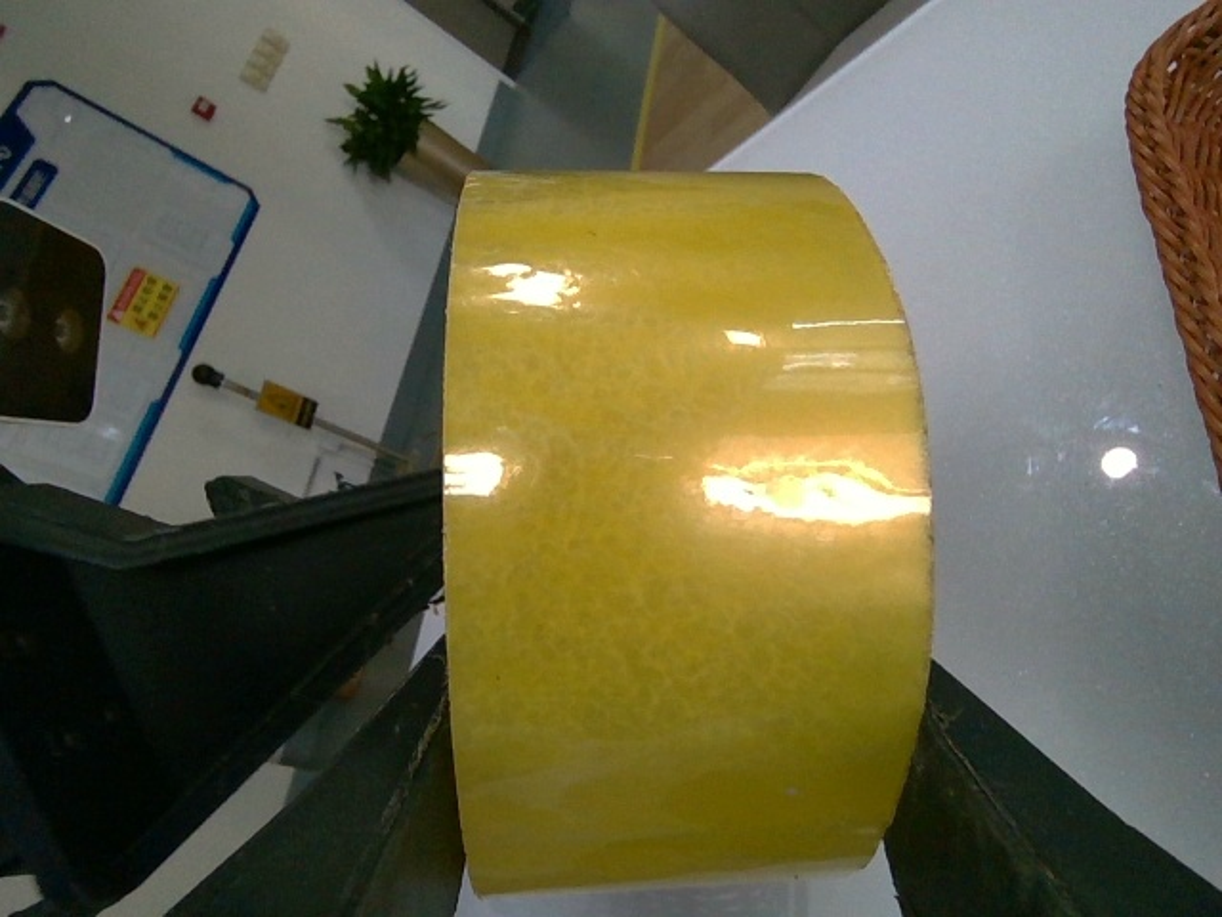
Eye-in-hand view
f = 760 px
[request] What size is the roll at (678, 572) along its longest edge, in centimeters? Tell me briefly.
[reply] Roughly 8.3 cm at its longest.
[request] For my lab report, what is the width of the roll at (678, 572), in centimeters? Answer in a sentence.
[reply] That'd be about 4.7 cm.
